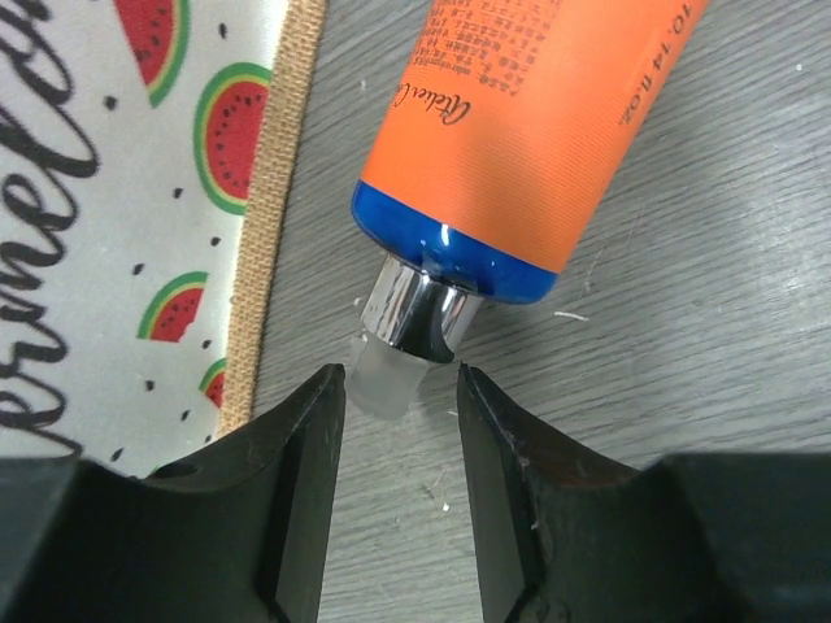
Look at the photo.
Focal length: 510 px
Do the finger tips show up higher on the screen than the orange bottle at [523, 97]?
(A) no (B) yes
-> (A) no
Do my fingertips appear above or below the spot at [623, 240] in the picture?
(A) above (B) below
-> (B) below
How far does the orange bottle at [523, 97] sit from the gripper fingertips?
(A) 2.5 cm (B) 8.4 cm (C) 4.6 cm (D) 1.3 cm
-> (B) 8.4 cm
